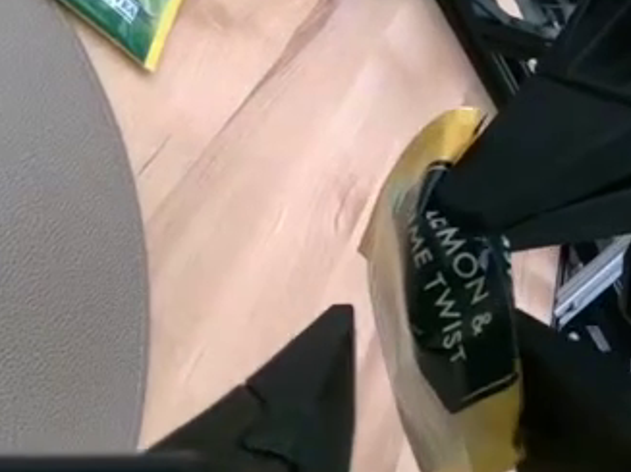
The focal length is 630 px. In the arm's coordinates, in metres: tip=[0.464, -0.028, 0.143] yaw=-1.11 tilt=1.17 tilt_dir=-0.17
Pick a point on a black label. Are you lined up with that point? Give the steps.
Black label: pixel (452, 322)
Going straight down, the gripper lands at: (15, 429)
Error right in the picture ≈ -0.009 m, after correcting for the viewing angle (in raw pixels, the point is right of the landing spot)
Error up in the picture ≈ -0.002 m
Picture right, in the arm's axes = (cos(yaw), sin(yaw)) = (cos(-1.11), sin(-1.11)) = (0.445, -0.896)
Picture up, in the arm's axes = (-sin(yaw), cos(yaw)) = (0.896, 0.445)
Move = error right × picture right + error up × picture up = -0.009 × (0.445, -0.896) + (-0.002) × (0.896, 0.445) = (-0.006, 0.007) m
New position = tip + move = (0.464, -0.028) + (-0.006, 0.007) = (0.458, -0.021) m
Length of the move = √((-0.006)² + 0.007²) = 0.009 m
Lined up (within 0.02 m)? 0.009 < 0.02, so yes
